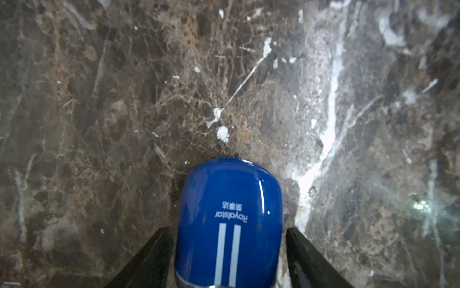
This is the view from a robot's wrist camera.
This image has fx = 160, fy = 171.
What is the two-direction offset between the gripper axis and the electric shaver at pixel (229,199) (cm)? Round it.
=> 0 centimetres right, 3 centimetres up.
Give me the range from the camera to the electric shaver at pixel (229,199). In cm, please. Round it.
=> Approx. 7 centimetres.
